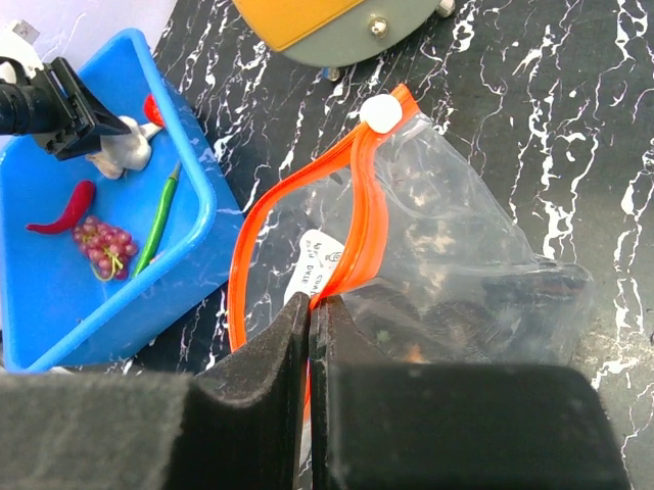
Between the point at (x=419, y=433) and the point at (x=55, y=49), the one that lies farther from the camera is the point at (x=55, y=49).
For the point at (x=212, y=105) versus the point at (x=330, y=123), the deeper object is the point at (x=212, y=105).
The point at (x=39, y=231) and the point at (x=55, y=49) sit about 29.9cm from each other.
In the real scene, the point at (x=330, y=123) and the point at (x=611, y=295) are separated by 35.5cm, point to point.
Checking the point at (x=611, y=295) against the point at (x=39, y=231), the one with less depth is the point at (x=611, y=295).
The straight-line distance between the point at (x=92, y=214) and the point at (x=212, y=105) is 25.9cm.
The z-distance from the camera to the point at (x=92, y=214) is 70.7cm.
